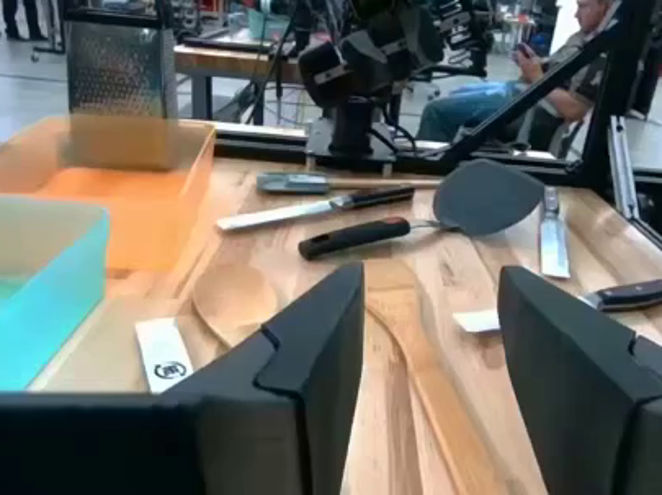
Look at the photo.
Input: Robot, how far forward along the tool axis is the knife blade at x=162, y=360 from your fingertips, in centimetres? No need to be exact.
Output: 18 centimetres from the fingertips.
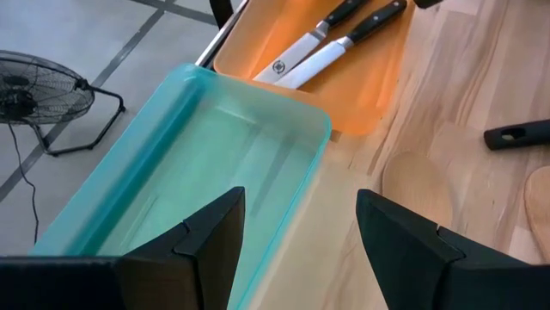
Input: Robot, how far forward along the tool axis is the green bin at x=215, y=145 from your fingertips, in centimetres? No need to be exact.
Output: 22 centimetres from the fingertips.
